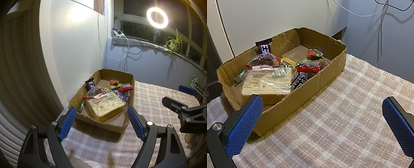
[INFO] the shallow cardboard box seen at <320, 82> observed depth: 28.0cm
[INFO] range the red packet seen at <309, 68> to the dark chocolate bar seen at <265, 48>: 12.6cm
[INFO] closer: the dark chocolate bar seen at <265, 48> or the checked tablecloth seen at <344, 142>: The checked tablecloth
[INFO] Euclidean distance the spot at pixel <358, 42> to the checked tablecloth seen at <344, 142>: 68.0cm
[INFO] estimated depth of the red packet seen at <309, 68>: 27.7cm
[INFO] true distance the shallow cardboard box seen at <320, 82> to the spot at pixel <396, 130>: 20.5cm
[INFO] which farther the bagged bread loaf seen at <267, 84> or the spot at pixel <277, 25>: The spot at pixel <277, 25>
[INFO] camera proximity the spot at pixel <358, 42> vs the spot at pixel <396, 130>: The spot at pixel <396, 130>
